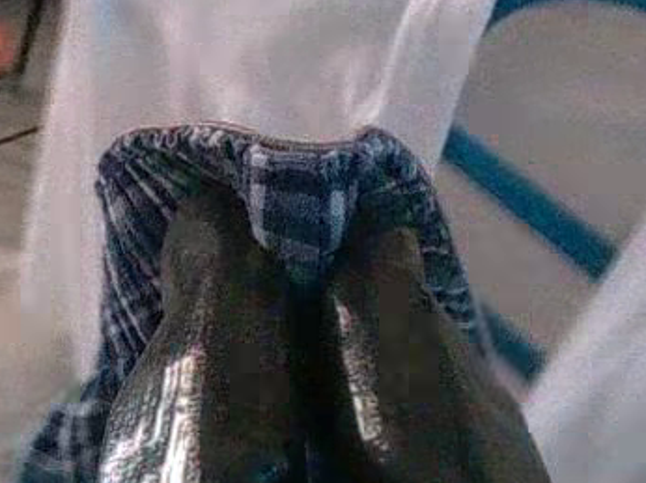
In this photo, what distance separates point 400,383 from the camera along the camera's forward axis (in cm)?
6.3

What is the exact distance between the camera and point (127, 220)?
4.09 inches

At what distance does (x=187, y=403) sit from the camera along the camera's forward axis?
0.06 meters

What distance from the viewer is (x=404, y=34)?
0.20 m

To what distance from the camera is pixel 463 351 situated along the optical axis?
0.219 feet

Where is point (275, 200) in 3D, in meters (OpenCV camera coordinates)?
(-0.005, -0.004, 0.075)

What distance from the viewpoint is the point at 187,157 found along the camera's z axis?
9.0 cm

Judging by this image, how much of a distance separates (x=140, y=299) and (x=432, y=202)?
4.4cm

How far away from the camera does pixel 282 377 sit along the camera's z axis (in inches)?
2.53

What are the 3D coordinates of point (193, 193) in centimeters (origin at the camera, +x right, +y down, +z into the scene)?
(-1.6, -0.6, 8.9)

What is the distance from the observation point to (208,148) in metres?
0.09

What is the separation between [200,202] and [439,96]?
5.22 inches

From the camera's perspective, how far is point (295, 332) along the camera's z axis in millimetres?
71

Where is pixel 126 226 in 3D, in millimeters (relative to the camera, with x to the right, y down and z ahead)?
(-28, -2, 104)
